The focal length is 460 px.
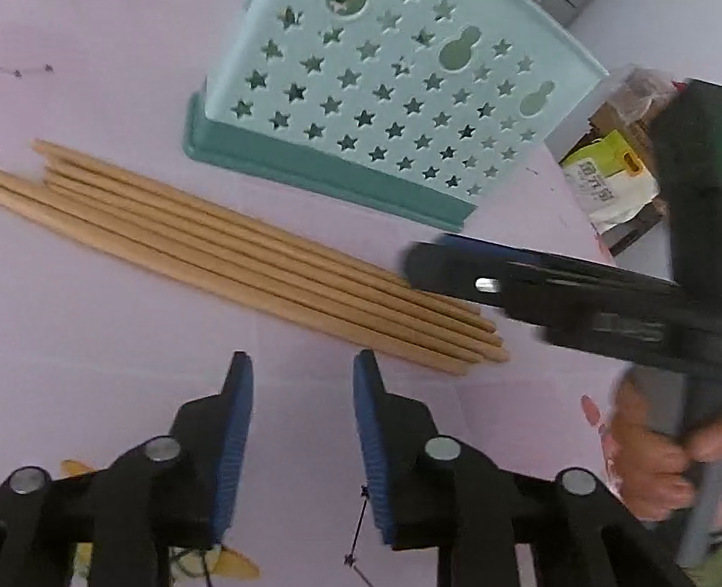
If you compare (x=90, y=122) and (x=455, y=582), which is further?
(x=90, y=122)

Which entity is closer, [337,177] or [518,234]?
[337,177]

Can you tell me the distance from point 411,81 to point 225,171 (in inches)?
3.87

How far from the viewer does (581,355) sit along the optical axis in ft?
1.03

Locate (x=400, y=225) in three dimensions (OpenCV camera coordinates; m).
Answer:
(0.023, -0.039, 0.262)

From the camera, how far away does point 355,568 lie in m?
0.14

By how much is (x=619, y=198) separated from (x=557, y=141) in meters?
0.80

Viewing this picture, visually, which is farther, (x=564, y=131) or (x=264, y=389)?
(x=564, y=131)

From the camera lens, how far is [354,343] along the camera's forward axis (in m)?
0.19

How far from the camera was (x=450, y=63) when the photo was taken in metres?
0.18

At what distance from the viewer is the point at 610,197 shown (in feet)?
3.91

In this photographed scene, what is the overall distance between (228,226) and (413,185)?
0.366ft

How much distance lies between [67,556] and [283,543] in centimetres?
8.3

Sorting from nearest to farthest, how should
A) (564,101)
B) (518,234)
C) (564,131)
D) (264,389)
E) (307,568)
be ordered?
(307,568), (264,389), (564,101), (518,234), (564,131)

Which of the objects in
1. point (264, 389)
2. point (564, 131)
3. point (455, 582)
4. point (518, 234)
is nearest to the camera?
point (455, 582)

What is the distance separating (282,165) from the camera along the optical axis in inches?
8.66

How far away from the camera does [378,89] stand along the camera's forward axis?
0.631 feet

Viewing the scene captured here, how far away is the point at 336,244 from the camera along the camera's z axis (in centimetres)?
22.2

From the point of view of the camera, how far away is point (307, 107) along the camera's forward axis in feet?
0.64

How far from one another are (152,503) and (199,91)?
23.0cm

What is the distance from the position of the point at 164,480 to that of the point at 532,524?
67mm

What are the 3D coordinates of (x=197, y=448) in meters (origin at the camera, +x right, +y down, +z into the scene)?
(-0.031, 0.030, 0.080)

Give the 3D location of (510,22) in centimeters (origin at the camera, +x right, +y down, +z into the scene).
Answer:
(7.0, -11.7, 16.7)
